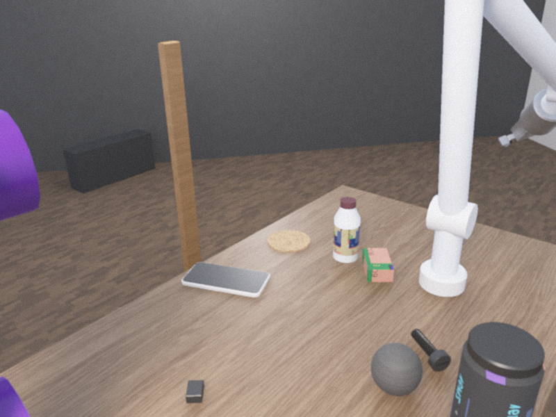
What is the distance between the camera and the block located at (194, 391)? I need it in centimetres. A rough figure will do.
Answer:
Around 64 centimeters.
How far away does the surface at (47, 331) sit from the point where this was shot? I need it in centimetres. A rough figure will do.
Answer:
Around 217 centimeters.
Is the distance from the camera to the surface at (529, 254) smaller than the distance from the camera to the jar located at (498, 372)? Write 1 for yes and 0 for no.
Answer:
0
Estimate how far from the lens the surface at (479, 231) is. I need it in centimetres. A rough figure will do.
Answer:
Around 105 centimeters.
Is the phone located at (226, 279) further back in the scene than the ball located at (396, 369)? Write 1 for yes and 0 for no.
Answer:
1
Please tell me the depth of the surface at (453, 51) as seen from the camera. I need it in centimetres. A rough figure will do.
Answer:
Around 62 centimeters.
